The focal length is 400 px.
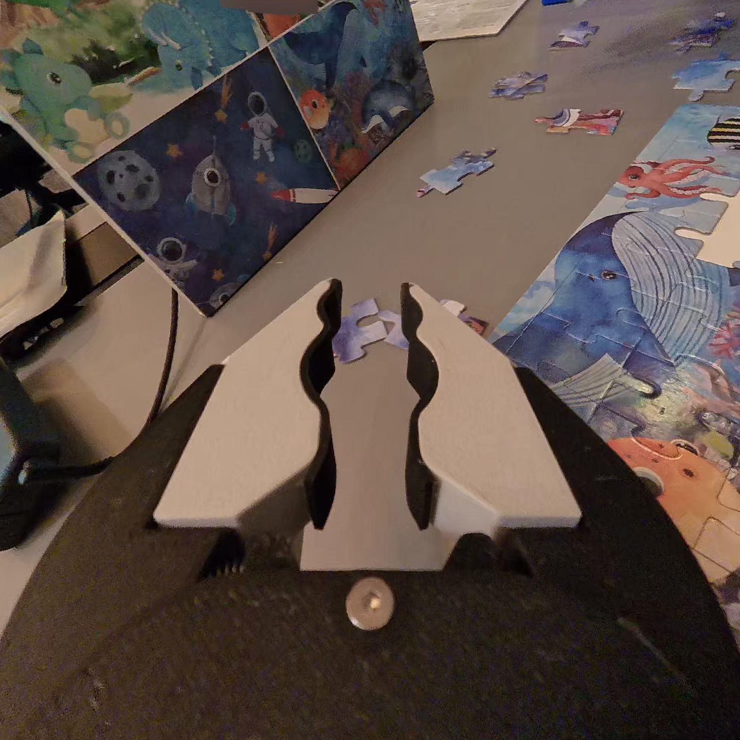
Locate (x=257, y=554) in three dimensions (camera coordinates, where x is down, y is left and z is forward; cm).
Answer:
(2.7, 1.6, 6.3)

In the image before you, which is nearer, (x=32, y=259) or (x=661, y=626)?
(x=661, y=626)

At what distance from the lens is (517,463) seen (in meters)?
0.074

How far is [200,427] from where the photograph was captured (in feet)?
0.268

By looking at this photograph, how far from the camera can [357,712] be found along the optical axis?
46 mm

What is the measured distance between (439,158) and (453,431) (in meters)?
0.302

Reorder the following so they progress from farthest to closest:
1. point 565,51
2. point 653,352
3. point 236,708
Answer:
1. point 565,51
2. point 653,352
3. point 236,708

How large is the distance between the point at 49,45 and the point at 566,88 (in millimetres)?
363

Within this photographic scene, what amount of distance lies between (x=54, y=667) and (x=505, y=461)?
0.224 feet

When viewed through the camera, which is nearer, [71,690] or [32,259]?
[71,690]

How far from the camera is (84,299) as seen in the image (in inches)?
13.44

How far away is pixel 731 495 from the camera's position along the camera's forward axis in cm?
14.9

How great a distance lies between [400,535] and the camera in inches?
6.86

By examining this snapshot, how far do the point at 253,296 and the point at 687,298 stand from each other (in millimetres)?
256

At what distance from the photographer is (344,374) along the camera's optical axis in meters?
0.225

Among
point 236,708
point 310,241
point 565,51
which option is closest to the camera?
point 236,708

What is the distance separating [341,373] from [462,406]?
145mm

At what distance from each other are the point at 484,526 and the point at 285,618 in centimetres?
3.3

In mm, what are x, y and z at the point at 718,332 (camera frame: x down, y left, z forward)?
(-19, -160, 179)

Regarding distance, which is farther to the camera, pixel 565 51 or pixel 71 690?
pixel 565 51

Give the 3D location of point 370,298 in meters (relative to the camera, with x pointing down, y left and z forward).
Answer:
(-0.047, -0.001, 0.249)

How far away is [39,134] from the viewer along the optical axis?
0.188 m

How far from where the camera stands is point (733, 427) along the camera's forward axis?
0.159 meters
